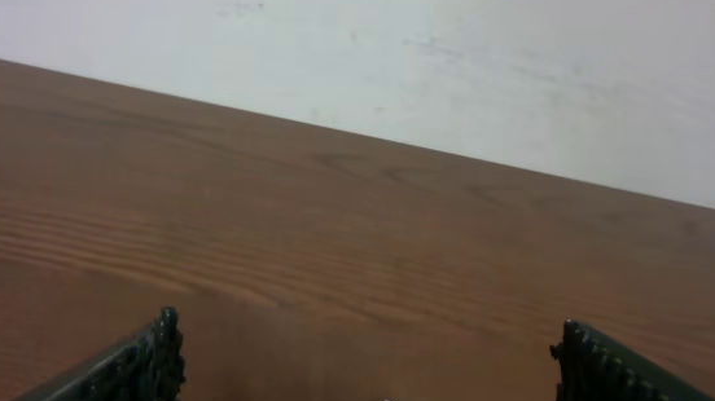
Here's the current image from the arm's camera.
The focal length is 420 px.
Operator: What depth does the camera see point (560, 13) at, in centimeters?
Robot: approx. 53.2 centimetres
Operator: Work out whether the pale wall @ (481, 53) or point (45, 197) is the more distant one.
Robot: the pale wall @ (481, 53)
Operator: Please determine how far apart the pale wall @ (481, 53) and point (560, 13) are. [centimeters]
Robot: approx. 11.1 centimetres
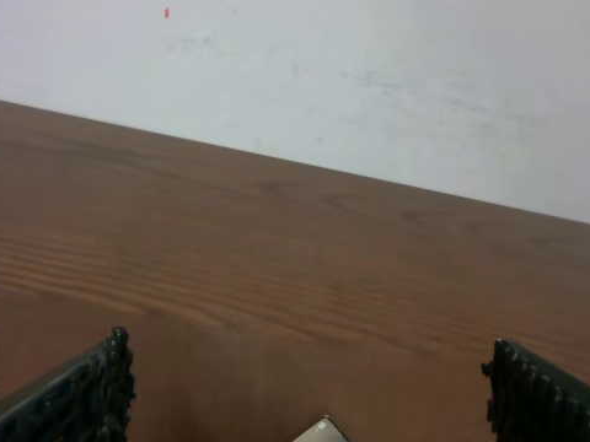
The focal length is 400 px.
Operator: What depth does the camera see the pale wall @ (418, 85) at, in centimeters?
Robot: approx. 56.2 centimetres
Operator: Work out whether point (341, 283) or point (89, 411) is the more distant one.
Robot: point (341, 283)
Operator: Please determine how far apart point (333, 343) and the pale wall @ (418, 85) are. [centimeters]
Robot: approx. 40.6 centimetres
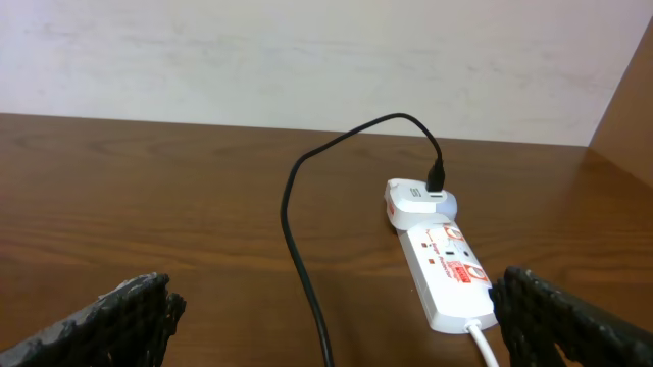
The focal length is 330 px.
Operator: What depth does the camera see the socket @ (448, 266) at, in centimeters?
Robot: approx. 30.4 centimetres
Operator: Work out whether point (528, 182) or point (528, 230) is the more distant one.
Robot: point (528, 182)
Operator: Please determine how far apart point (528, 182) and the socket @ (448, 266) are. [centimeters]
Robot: approx. 28.5 centimetres
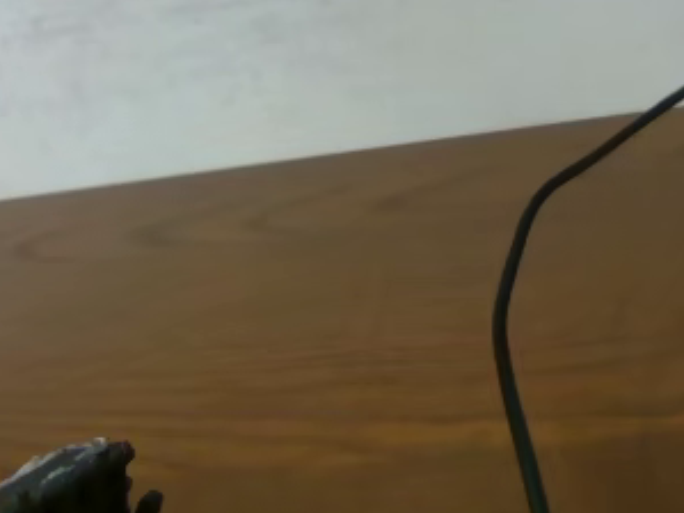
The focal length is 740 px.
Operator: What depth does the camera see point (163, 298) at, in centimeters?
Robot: approx. 53.1 centimetres
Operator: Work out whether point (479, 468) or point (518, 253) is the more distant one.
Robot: point (518, 253)
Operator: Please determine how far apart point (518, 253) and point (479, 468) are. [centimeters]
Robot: approx. 16.1 centimetres
